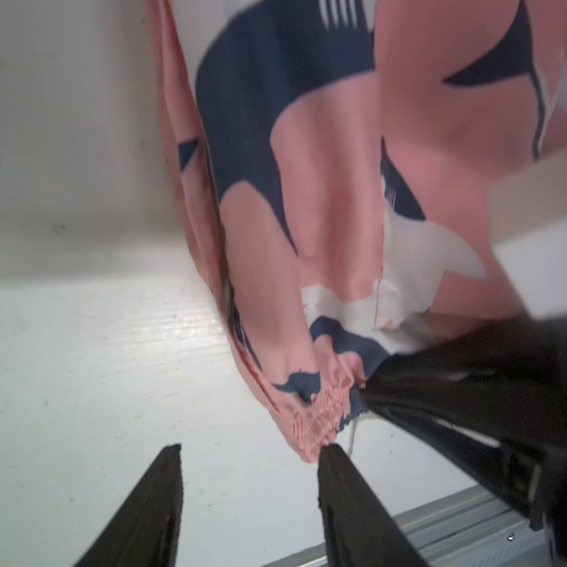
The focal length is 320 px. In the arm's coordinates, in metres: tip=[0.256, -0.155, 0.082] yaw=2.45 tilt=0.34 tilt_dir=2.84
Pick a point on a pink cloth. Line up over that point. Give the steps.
Pink cloth: pixel (346, 219)
Going straight down, the gripper lands at: (210, 337)
Offset right in the picture ~ 0.045 m
Offset up in the picture ~ 0.060 m
Picture right, in the arm's axes = (cos(yaw), sin(yaw)) = (cos(2.45), sin(2.45)) = (-0.770, 0.638)
Picture up, in the arm's axes = (-sin(yaw), cos(yaw)) = (-0.638, -0.770)
Move = offset right * picture right + offset up * picture up = 0.045 * (-0.770, 0.638) + 0.060 * (-0.638, -0.770) = (-0.073, -0.017) m
New position = tip + move = (0.256, -0.155) + (-0.073, -0.017) = (0.183, -0.172) m
Distance to move = sqrt((-0.073)**2 + (-0.017)**2) = 0.075 m
Already lined up (within 0.02 m)? 0.075 >= 0.02, so no
